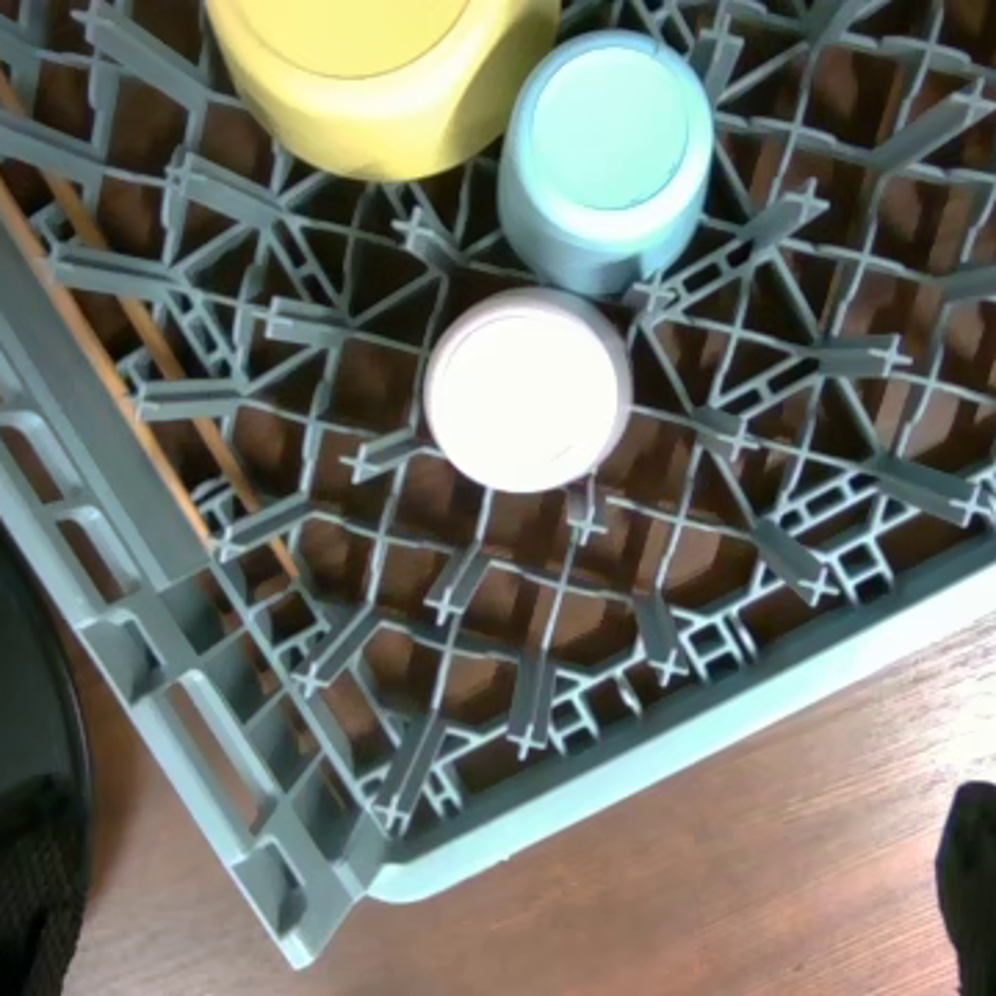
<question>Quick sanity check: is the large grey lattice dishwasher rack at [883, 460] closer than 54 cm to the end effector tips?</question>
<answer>yes</answer>
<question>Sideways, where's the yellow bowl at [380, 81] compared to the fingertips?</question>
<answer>4.0 cm left</answer>
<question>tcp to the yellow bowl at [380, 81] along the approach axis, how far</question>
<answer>22.4 cm</answer>
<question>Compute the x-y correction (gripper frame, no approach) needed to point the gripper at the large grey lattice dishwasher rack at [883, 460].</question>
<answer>14.6 cm right, 6.3 cm down</answer>
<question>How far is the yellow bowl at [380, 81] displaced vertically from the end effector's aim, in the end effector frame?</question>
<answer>7.3 cm up</answer>
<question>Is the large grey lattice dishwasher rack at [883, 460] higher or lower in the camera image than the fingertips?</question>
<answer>higher</answer>
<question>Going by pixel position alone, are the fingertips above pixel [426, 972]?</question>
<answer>yes</answer>
